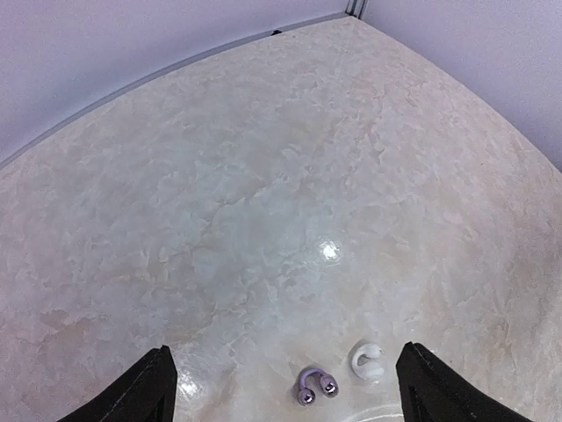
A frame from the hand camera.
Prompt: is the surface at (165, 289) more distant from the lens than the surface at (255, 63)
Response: No.

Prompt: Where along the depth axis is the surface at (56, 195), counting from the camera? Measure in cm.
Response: Approx. 24.5 centimetres.

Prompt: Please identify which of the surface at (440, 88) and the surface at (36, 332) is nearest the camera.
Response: The surface at (36, 332).

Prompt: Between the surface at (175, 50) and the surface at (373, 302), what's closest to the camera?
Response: The surface at (373, 302).

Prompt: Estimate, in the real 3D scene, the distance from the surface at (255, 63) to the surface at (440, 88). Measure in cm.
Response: Approx. 30.3 centimetres.

